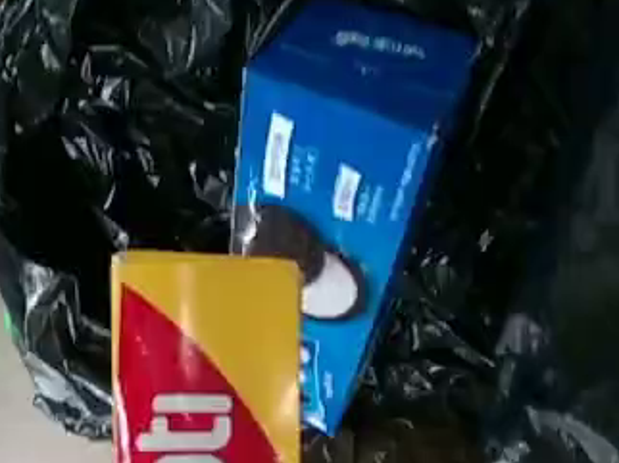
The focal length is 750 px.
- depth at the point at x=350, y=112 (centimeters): 22.1
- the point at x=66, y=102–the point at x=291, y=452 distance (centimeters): 23.8
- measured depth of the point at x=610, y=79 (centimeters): 18.6
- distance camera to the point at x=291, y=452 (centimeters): 11.0
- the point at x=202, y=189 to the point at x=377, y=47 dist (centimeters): 11.8
